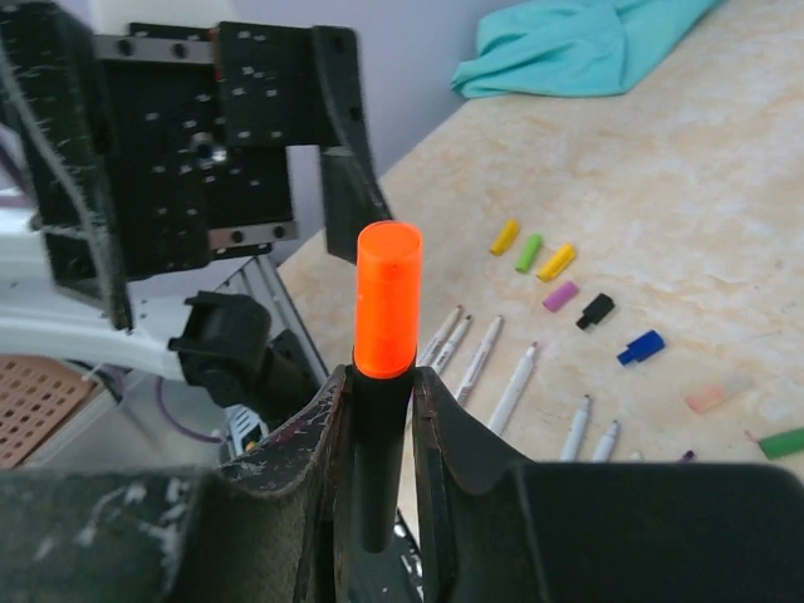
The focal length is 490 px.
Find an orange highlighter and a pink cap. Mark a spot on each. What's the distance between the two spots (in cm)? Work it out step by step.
Orange highlighter: at (390, 245), depth ≈ 11.3 cm
Pink cap: at (554, 302), depth ≈ 42.7 cm
Gap across the image ≈ 13.6 cm
Depth gap = 42.7 - 11.3 = 31.4 cm
Distance = √(gap across the image² + depth gap²) = √(13.6² + 31.4²) = 34.2 cm
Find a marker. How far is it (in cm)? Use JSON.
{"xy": [504, 411], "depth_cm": 39.2}
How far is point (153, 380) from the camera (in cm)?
71.0
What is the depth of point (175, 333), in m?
0.417
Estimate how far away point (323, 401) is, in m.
0.107
